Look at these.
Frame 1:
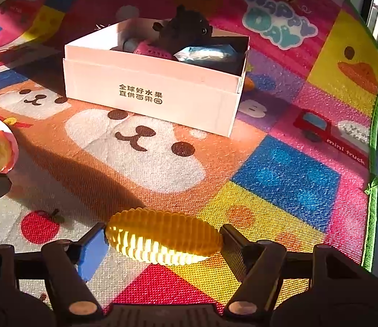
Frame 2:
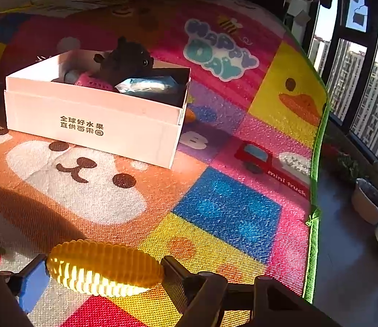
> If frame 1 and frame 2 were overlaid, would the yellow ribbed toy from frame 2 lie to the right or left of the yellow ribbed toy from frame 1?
left
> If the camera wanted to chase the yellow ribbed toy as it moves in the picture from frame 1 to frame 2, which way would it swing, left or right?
left
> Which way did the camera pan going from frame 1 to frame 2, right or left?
right
